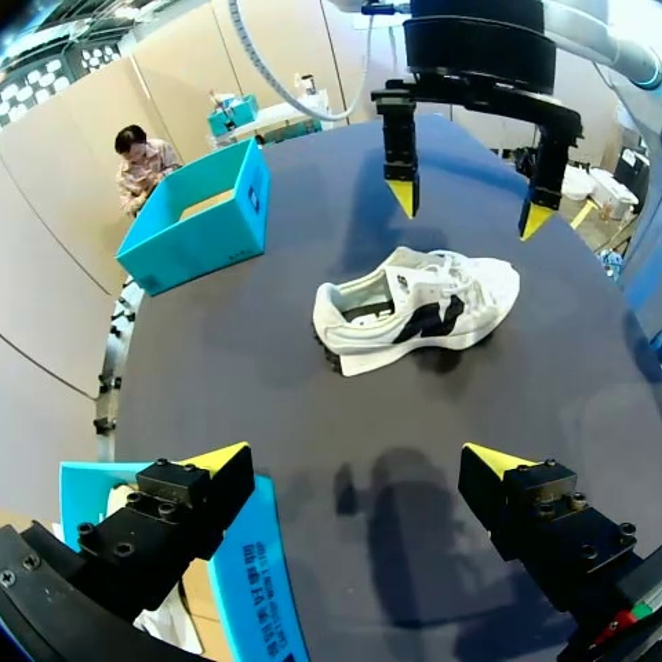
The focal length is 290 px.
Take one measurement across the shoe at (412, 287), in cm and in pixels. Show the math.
Real span ≈ 12.8 cm
Edge pixels: (403, 247), (427, 347)
Apparent span = √((427 − 403)² + (347 − 247)²) = 103 px
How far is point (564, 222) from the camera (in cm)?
47.5
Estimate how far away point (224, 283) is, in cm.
51.6
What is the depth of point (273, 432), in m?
0.356
